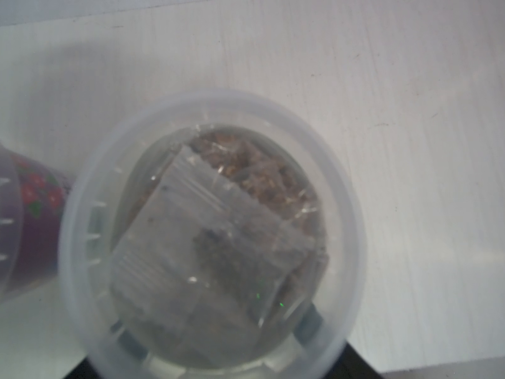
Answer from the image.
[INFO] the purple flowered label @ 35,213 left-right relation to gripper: left
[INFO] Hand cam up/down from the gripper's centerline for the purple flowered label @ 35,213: up
